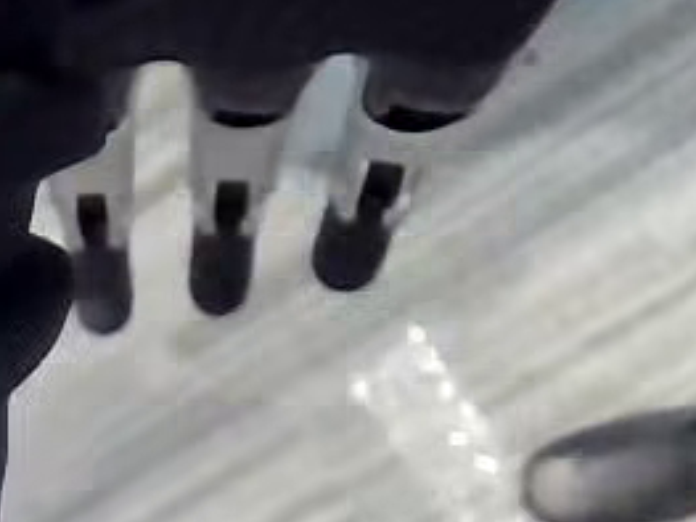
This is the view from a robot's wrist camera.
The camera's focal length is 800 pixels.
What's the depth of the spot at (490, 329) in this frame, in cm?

about 56.6 cm

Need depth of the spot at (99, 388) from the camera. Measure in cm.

about 61.5 cm

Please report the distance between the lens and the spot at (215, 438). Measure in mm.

about 595 mm

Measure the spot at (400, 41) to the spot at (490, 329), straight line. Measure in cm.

about 49.9 cm

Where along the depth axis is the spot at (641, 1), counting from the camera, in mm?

about 602 mm

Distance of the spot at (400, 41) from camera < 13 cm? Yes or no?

yes

